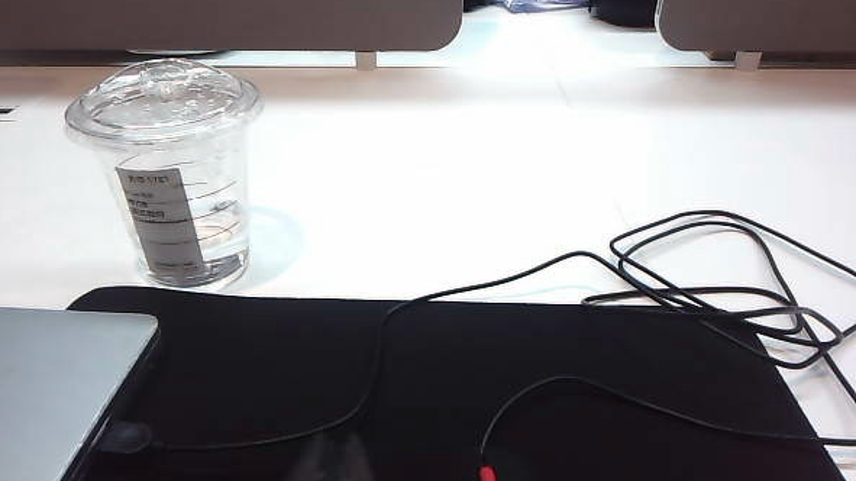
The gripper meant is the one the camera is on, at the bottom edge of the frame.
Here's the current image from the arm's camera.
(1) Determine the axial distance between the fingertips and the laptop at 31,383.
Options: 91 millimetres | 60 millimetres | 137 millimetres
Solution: 137 millimetres
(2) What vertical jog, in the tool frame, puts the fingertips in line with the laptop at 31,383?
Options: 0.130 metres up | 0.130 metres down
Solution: 0.130 metres down
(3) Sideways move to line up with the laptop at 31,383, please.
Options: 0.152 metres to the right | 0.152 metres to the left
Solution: 0.152 metres to the left
